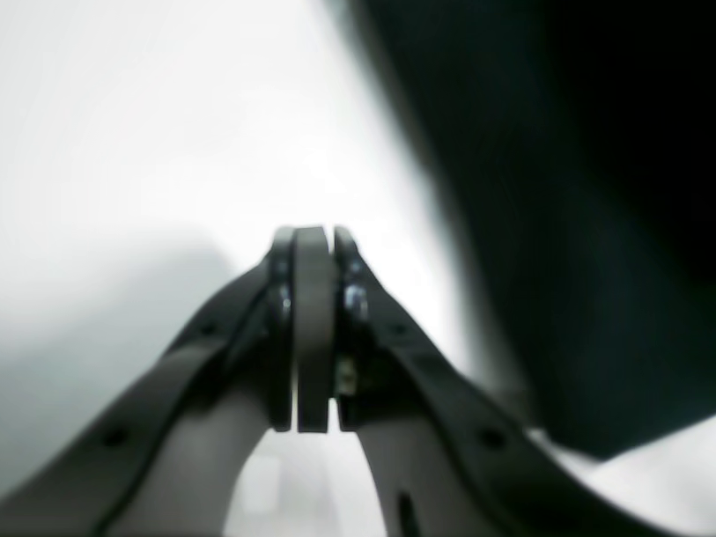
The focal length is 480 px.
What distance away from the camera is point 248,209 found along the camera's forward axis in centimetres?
15.3

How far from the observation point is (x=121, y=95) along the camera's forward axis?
0.502 feet

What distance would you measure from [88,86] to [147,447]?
0.14 metres

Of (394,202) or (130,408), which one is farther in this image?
(394,202)

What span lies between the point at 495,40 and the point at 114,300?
0.15m

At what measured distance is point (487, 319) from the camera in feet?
0.51

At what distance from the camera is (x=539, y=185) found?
164mm

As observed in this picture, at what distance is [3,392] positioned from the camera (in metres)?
0.14

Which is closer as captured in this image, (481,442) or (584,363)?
(481,442)

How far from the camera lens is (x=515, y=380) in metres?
0.15

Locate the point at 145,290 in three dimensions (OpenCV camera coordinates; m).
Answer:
(-0.069, 0.007, 0.148)

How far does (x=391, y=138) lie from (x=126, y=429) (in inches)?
4.85

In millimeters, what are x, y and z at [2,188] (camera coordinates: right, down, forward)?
(-121, -27, 150)

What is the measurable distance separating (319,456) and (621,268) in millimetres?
113

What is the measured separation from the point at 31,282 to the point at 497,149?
161mm

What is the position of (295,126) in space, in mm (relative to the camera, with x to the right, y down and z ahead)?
(-21, -47, 156)

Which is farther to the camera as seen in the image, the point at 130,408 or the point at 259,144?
the point at 259,144

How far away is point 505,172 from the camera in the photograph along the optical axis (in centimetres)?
16.2

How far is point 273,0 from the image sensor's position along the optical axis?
15.9cm

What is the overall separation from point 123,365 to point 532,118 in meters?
0.16

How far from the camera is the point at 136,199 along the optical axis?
15.1cm
